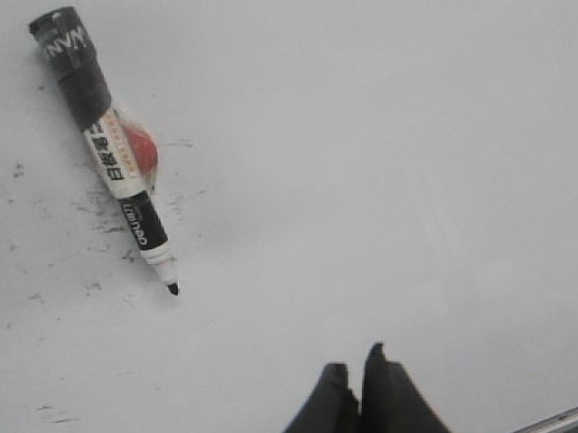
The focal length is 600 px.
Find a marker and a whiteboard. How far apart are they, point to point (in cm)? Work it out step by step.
Marker: at (122, 148), depth ≈ 27.7 cm
Whiteboard: at (504, 191), depth ≈ 36.6 cm
Offset across the image ≈ 19.4 cm
Depth offset = 36.6 - 27.7 = 8.9 cm
Distance = sqrt(offset across the image^2 + depth offset^2) = sqrt(19.4^2 + 8.9^2) = 21.3 cm
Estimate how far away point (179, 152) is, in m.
0.308
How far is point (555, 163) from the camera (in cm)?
36.7
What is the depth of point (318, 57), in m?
0.306
